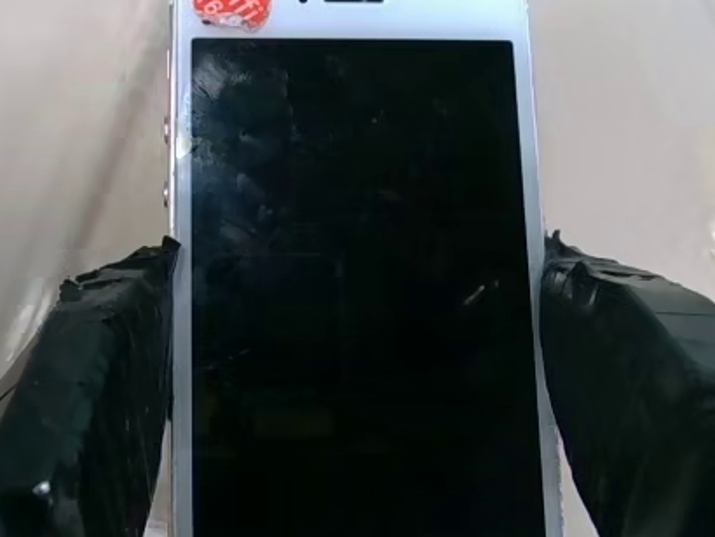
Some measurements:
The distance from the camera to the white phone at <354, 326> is 95 millimetres.
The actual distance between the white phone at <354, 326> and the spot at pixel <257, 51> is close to 43 millimetres.
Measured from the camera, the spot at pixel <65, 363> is 63 millimetres away.
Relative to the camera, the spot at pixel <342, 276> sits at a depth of 96 millimetres.
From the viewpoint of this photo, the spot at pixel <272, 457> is 92 millimetres away.
